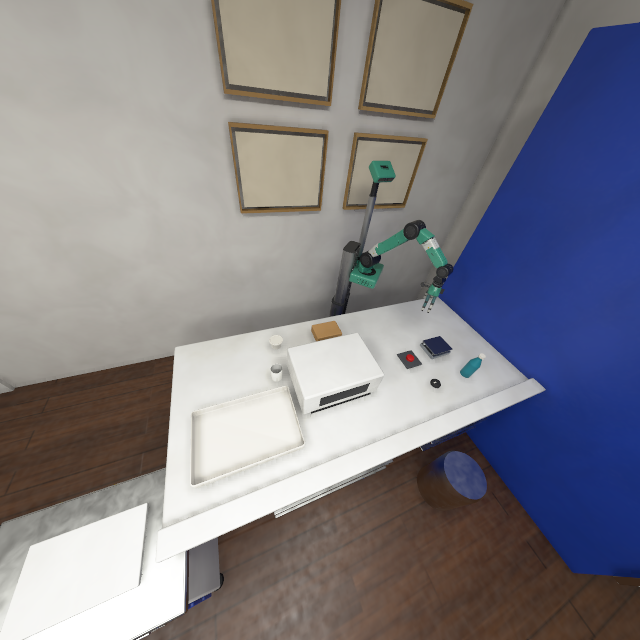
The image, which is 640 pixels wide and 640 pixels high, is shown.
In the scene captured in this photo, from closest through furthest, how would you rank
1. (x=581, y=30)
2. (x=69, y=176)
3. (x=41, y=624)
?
(x=41, y=624) → (x=69, y=176) → (x=581, y=30)

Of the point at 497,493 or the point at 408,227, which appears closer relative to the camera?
the point at 408,227

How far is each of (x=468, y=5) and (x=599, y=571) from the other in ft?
10.905

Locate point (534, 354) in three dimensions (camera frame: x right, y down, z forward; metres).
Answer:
(1.353, 0.218, 1.454)

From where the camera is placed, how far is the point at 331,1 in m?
1.111

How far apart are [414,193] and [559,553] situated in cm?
281.2

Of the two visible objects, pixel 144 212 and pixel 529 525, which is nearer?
pixel 144 212

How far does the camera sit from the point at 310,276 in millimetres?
2256

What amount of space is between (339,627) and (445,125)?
325.7 centimetres

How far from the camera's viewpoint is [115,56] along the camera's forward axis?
102.3 cm

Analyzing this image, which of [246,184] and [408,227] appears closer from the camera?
[408,227]

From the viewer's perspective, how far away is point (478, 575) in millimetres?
1431

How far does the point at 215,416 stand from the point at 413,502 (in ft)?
5.072

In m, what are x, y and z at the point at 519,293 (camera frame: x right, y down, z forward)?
(1.272, -0.169, 1.469)

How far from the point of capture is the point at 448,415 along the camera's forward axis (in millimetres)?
1246

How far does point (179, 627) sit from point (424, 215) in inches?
129.92

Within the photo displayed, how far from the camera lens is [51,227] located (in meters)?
1.339

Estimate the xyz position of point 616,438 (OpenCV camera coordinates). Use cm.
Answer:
(152.1, 60.8, 118.2)

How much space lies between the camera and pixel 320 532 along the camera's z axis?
1501 millimetres

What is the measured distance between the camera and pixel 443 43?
136.8 cm

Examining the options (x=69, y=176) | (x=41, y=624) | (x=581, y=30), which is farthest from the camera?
(x=581, y=30)

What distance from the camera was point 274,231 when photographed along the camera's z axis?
1821 mm

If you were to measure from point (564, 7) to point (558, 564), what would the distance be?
3.587m
